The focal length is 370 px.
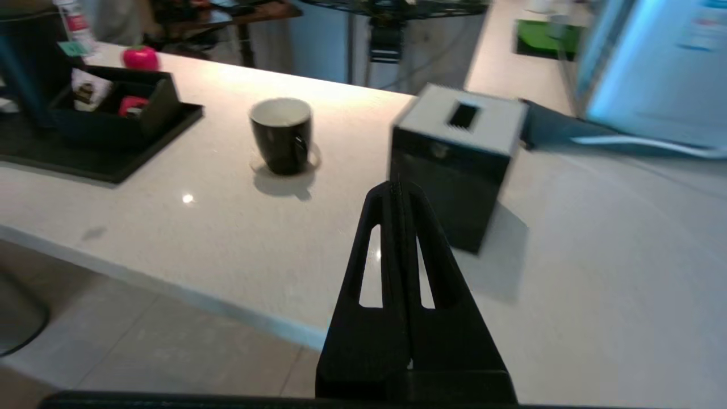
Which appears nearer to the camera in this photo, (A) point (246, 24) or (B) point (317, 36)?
(A) point (246, 24)

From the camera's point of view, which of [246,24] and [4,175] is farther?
[246,24]

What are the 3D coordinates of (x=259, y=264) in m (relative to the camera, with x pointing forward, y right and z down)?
(0.432, -0.127, 0.067)

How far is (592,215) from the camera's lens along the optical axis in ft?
1.652

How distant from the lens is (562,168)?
58.2 cm

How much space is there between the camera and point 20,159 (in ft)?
1.850

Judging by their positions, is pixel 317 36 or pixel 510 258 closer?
pixel 510 258

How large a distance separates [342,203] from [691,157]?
0.594 meters

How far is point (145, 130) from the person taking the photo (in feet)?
1.928

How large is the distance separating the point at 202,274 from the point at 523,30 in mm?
1079

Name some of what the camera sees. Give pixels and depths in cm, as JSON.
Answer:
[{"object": "black cup", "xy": [283, 135], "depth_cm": 50.9}]

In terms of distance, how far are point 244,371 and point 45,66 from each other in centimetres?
100.8

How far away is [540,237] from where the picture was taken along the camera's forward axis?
0.471 meters

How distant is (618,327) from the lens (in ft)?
1.245

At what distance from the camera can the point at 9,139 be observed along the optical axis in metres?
0.610

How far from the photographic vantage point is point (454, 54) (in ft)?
5.611

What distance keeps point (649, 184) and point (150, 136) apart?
79.6 cm

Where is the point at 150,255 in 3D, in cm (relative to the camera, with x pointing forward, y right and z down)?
(44.5, -26.5, 5.8)
